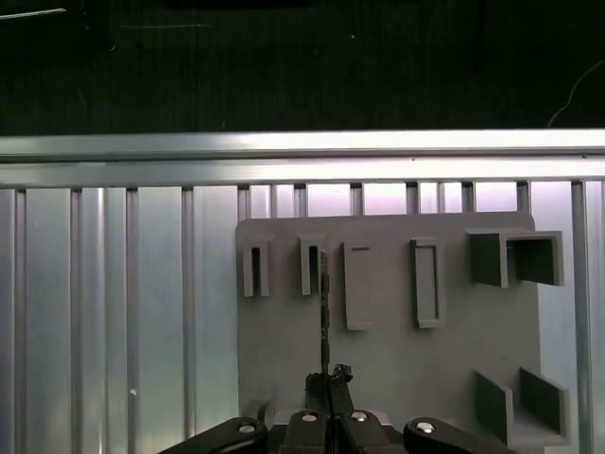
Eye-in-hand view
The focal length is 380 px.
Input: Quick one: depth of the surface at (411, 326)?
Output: 25.5cm
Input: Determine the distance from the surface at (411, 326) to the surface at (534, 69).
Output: 117.5cm
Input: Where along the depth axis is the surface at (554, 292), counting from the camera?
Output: 26.3cm
